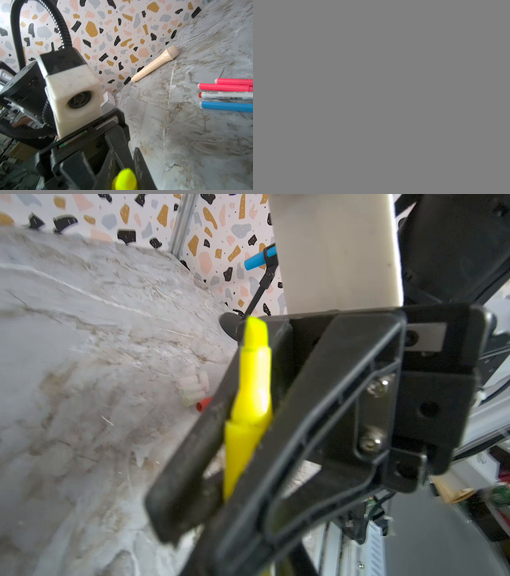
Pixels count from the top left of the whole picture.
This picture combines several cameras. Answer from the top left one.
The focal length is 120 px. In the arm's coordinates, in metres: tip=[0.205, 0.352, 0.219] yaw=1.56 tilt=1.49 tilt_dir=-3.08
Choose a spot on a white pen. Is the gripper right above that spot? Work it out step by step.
White pen: at (234, 95)
Spot straight below the gripper: (125, 154)
Offset right in the picture ≈ 0.142 m
Offset up in the picture ≈ 0.142 m
Picture right, in the arm's axes = (cos(yaw), sin(yaw)) = (cos(1.56), sin(1.56)) = (0.011, 1.000)
Picture up, in the arm's axes = (-sin(yaw), cos(yaw)) = (-1.000, 0.011)
Move = offset right · picture right + offset up · picture up = 0.142 · (0.011, 1.000) + 0.142 · (-1.000, 0.011) = (-0.140, 0.144) m
New position = tip + move = (0.205, 0.352) + (-0.140, 0.144) = (0.065, 0.496) m
Distance to move = √((-0.140)² + 0.144²) = 0.201 m
Lined up (within 0.02 m)? 0.201 ≥ 0.02, so no
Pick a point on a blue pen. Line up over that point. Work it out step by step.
Blue pen: at (230, 106)
Spot straight below the gripper: (125, 154)
Offset right in the picture ≈ 0.124 m
Offset up in the picture ≈ 0.126 m
Picture right, in the arm's axes = (cos(yaw), sin(yaw)) = (cos(1.56), sin(1.56)) = (0.011, 1.000)
Picture up, in the arm's axes = (-sin(yaw), cos(yaw)) = (-1.000, 0.011)
Move = offset right · picture right + offset up · picture up = 0.124 · (0.011, 1.000) + 0.126 · (-1.000, 0.011) = (-0.125, 0.125) m
New position = tip + move = (0.205, 0.352) + (-0.125, 0.125) = (0.080, 0.477) m
Distance to move = √((-0.125)² + 0.125²) = 0.177 m
Lined up to begin with (within 0.02 m)? 0.177 ≥ 0.02, so no
